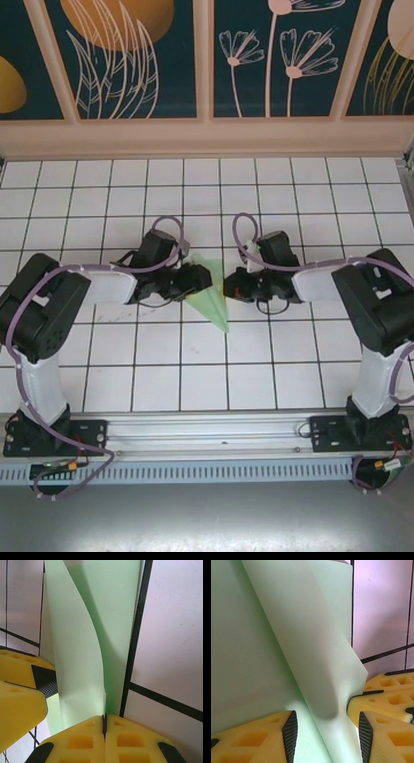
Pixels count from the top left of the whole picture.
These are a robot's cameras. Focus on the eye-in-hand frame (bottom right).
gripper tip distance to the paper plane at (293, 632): 1.8 in
